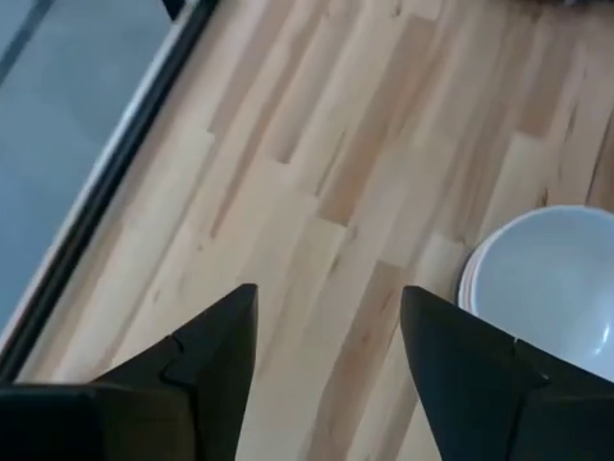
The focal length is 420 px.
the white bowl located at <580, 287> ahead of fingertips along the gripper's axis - 22.6 centimeters
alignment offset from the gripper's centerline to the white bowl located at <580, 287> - right by 23.4 centimeters / down by 11.1 centimeters
